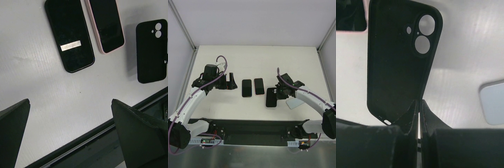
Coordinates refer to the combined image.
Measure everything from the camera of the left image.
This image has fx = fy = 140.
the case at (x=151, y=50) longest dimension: 148 mm
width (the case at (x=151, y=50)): 76 mm
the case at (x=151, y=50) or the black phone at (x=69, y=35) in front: the black phone
